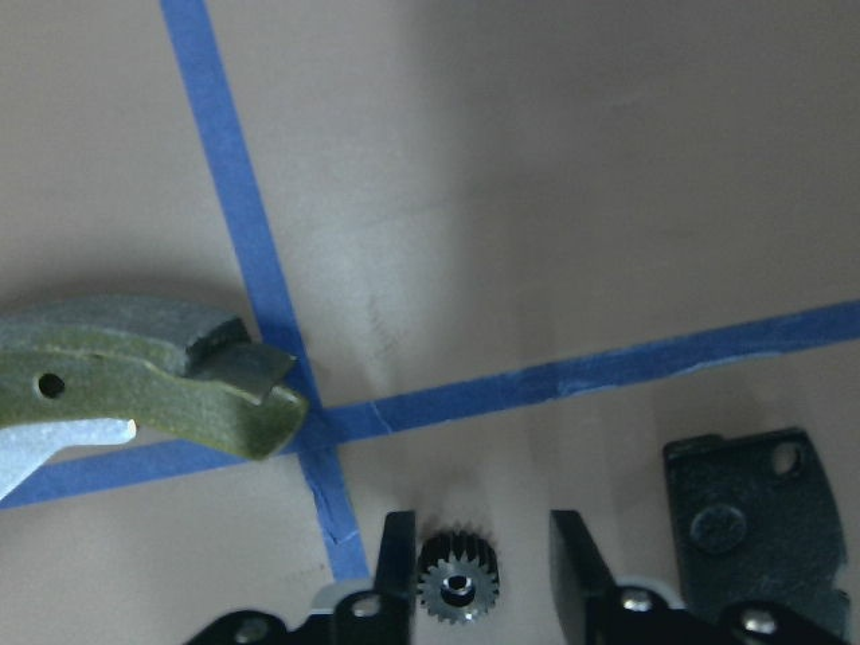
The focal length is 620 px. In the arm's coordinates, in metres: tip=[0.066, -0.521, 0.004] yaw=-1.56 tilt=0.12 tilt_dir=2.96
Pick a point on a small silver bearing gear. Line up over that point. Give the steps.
Small silver bearing gear: at (458, 567)
Where the gripper would land: (481, 539)
Offset right in the image ≈ -0.006 m
Offset up in the image ≈ -0.006 m
Image right, in the arm's axes = (cos(yaw), sin(yaw)) = (cos(-1.56), sin(-1.56)) = (0.011, -1.000)
Image up, in the arm's axes = (-sin(yaw), cos(yaw)) = (1.000, 0.011)
Move = offset right * image right + offset up * image up = -0.006 * (0.011, -1.000) + (-0.006) * (1.000, 0.011) = (-0.006, 0.006) m
New position = tip + move = (0.066, -0.521) + (-0.006, 0.006) = (0.060, -0.515) m
Distance to move = sqrt((-0.006)^2 + 0.006^2) = 0.008 m
Lined up to begin with (within 0.02 m)? 0.008 < 0.02, so yes
